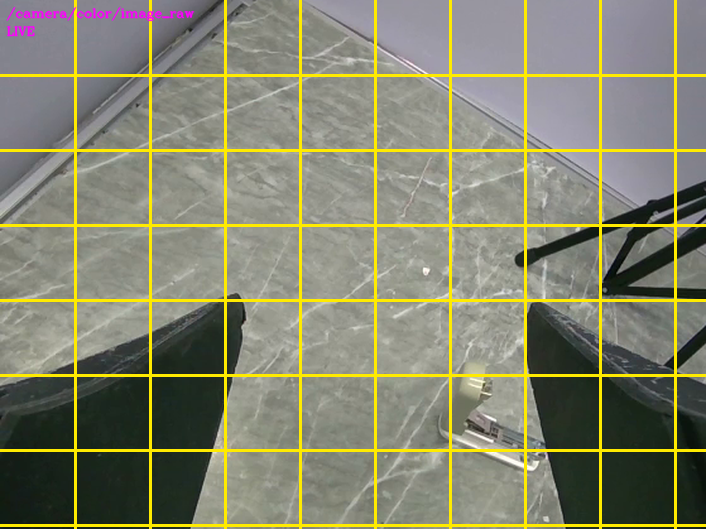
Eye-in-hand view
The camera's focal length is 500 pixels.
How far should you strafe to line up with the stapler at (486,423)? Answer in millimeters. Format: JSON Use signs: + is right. {"right_mm": 78}
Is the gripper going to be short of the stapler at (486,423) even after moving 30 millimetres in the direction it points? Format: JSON {"estimate": true}
